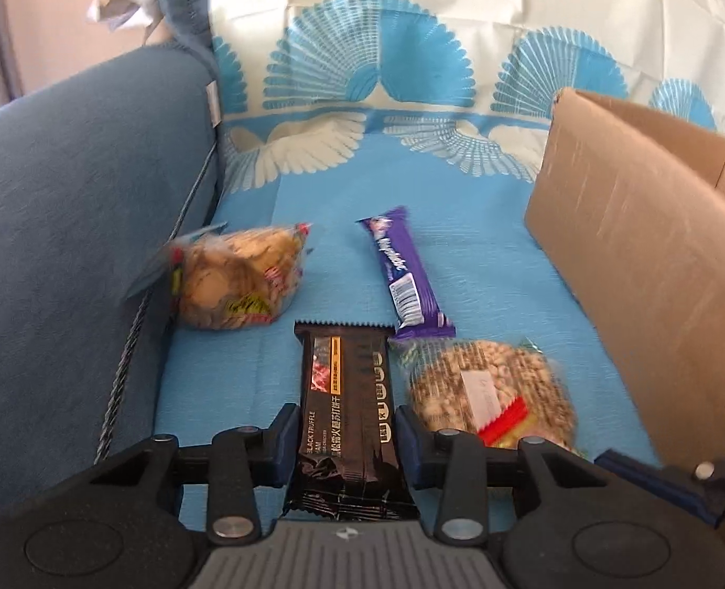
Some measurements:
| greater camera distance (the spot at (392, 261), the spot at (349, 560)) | the spot at (392, 261) |
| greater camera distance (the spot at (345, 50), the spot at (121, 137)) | the spot at (345, 50) |
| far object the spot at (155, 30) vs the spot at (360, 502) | the spot at (155, 30) |
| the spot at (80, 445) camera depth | 0.117 meters |
